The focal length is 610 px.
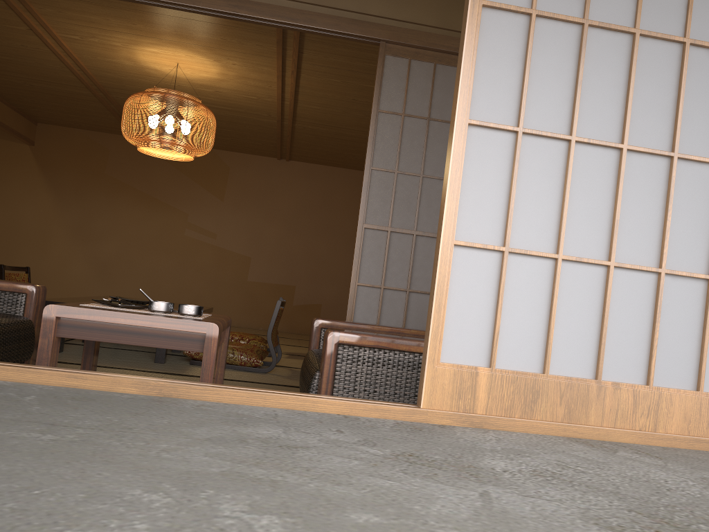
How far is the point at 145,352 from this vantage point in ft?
15.9

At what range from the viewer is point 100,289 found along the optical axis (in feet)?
28.2

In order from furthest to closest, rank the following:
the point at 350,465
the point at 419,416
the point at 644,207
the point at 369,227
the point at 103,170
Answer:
the point at 103,170 > the point at 644,207 > the point at 369,227 > the point at 419,416 > the point at 350,465

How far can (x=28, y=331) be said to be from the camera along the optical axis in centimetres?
239

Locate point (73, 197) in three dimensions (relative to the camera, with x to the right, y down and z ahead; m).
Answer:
(-3.92, -1.12, 8.58)

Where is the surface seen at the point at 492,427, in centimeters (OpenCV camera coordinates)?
(32, 34, 142)

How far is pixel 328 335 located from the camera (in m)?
1.89

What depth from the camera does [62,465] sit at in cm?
80

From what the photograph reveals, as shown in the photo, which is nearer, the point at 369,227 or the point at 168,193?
the point at 369,227

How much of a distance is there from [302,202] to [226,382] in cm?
536

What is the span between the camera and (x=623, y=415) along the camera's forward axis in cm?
147

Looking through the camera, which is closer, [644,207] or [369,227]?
[369,227]

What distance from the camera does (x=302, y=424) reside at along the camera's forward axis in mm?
1217

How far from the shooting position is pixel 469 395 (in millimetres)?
1420

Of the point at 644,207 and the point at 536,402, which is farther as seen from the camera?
the point at 644,207

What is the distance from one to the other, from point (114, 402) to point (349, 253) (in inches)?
310

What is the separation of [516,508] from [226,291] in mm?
8236

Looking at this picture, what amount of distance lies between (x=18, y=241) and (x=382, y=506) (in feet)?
29.7

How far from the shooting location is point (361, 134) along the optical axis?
7.07 meters

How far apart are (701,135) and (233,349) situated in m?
3.29

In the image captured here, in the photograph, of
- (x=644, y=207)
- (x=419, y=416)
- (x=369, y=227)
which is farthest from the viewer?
(x=644, y=207)

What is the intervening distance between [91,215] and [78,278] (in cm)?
91

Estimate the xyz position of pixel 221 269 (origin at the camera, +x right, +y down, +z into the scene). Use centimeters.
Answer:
(-191, -13, 882)
